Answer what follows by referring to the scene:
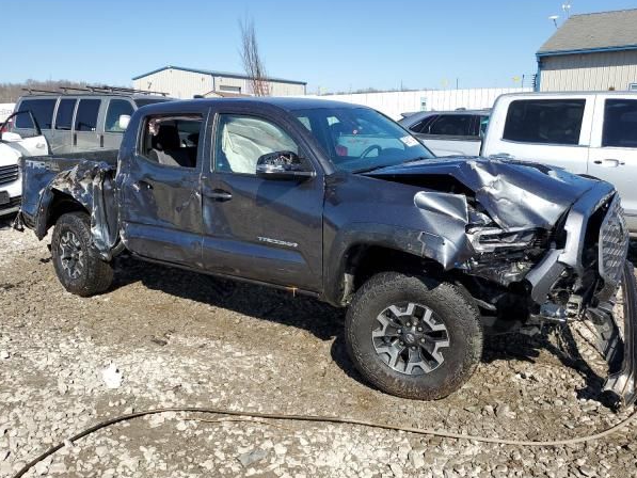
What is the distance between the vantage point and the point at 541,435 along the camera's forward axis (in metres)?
3.26

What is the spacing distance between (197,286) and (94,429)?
8.56ft

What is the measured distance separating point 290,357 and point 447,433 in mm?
1390

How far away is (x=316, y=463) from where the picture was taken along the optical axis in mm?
3060

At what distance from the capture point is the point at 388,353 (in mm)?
3619

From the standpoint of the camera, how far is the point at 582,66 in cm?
1947

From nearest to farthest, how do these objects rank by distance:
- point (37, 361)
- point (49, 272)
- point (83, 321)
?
point (37, 361) → point (83, 321) → point (49, 272)

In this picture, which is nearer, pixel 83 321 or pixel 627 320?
pixel 627 320

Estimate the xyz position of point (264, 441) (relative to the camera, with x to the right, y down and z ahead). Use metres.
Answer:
(-0.31, 1.15, 3.26)

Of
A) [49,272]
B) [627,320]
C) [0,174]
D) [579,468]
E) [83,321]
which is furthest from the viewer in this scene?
[0,174]

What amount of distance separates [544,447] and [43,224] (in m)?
4.88

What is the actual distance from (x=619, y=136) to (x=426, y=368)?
4.13 m

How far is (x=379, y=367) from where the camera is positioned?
3.62 m

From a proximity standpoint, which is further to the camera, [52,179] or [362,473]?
[52,179]

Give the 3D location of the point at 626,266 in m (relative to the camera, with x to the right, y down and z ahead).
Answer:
(2.13, 0.19, 3.97)

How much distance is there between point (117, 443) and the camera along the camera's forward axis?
10.7ft

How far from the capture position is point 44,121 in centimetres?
1102

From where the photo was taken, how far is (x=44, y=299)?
18.5 feet

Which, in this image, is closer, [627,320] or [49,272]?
[627,320]

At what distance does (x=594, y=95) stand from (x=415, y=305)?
13.7 feet

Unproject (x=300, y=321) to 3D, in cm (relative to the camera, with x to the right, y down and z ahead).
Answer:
(-16, 71, 494)

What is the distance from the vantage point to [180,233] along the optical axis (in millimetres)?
4550

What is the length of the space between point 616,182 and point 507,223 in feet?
11.4
